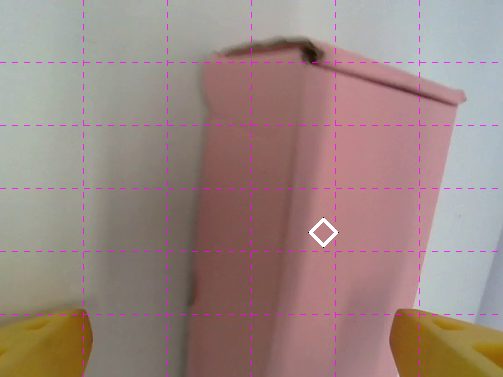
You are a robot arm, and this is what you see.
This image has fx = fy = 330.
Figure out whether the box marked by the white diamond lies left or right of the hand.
right

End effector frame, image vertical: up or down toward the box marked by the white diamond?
up

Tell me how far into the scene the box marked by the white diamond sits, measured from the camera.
8.5 cm

